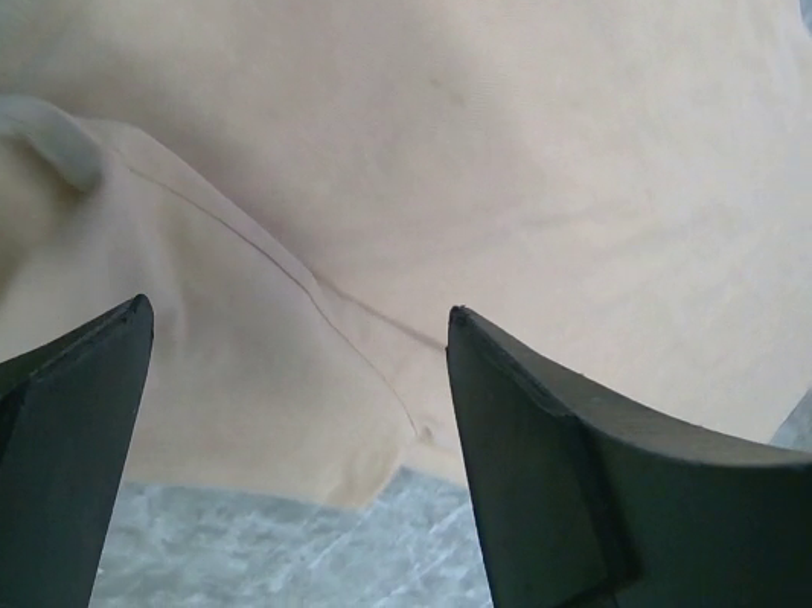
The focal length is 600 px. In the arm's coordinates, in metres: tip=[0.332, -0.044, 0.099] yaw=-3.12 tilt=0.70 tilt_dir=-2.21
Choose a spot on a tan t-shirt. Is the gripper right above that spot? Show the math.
Tan t-shirt: at (404, 98)
Going straight down, the gripper lands at: (201, 223)
Gap right in the picture ≈ 0.086 m
Gap up in the picture ≈ 0.042 m
Picture right, in the arm's axes = (cos(yaw), sin(yaw)) = (cos(-3.12), sin(-3.12)) = (-1.000, -0.022)
Picture up, in the arm's axes = (-sin(yaw), cos(yaw)) = (0.022, -1.000)
Move = gap right · picture right + gap up · picture up = 0.086 · (-1.000, -0.022) + 0.042 · (0.022, -1.000) = (-0.085, -0.044) m
Goal = tip + move = (0.332, -0.044) + (-0.085, -0.044) = (0.247, -0.088) m
Length of the move = √((-0.085)² + (-0.044)²) = 0.096 m
Lined up (within 0.02 m)? 0.096 ≥ 0.02, so no
